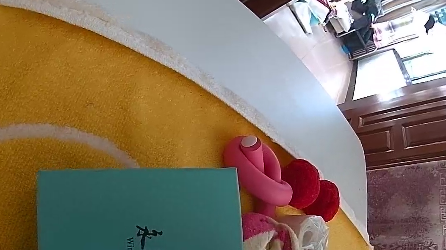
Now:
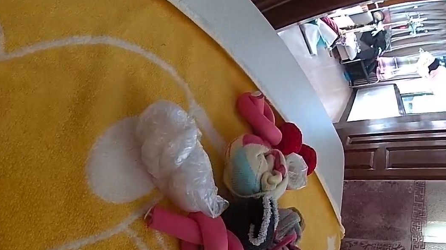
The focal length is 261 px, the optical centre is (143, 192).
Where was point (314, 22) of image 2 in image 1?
[303, 0]
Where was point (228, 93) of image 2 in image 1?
[207, 147]
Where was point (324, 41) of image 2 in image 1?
[316, 17]
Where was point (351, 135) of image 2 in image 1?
[362, 115]
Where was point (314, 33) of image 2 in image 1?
[305, 10]
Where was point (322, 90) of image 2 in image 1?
[323, 68]
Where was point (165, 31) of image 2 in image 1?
[90, 81]
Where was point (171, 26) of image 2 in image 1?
[100, 68]
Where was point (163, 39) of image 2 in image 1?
[87, 97]
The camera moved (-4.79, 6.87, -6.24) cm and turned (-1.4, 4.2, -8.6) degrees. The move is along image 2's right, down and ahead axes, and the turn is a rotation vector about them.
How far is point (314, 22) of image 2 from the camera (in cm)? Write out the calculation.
Match in image 1: (303, 0)
Lens distortion: too large to triangulate
Depth ≈ 194.5 cm
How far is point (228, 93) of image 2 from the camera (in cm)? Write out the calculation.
Match in image 1: (207, 147)
Lens distortion: too large to triangulate
Depth ≈ 23.1 cm
